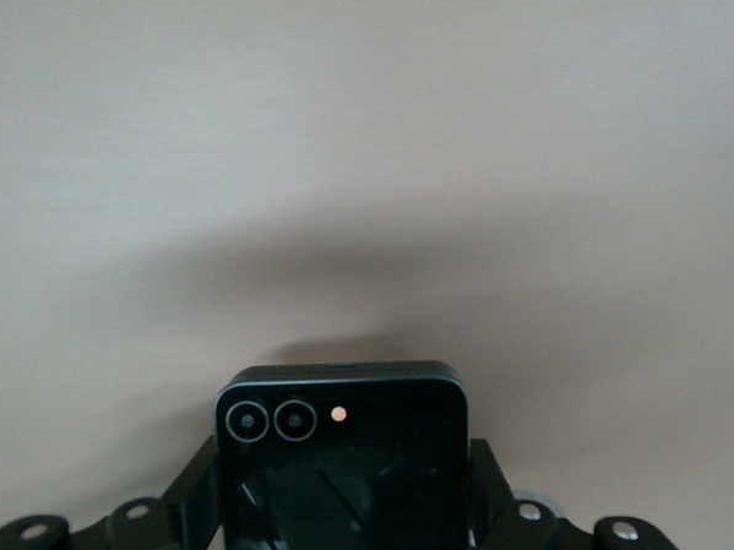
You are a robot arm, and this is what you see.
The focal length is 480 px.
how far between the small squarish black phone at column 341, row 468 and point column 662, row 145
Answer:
19.0 cm
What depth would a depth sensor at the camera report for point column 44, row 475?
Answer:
18.7 cm
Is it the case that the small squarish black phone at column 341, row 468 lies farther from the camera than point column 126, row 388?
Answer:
no
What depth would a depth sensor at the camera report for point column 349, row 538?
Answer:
13.7 cm
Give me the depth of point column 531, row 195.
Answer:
20.1 cm
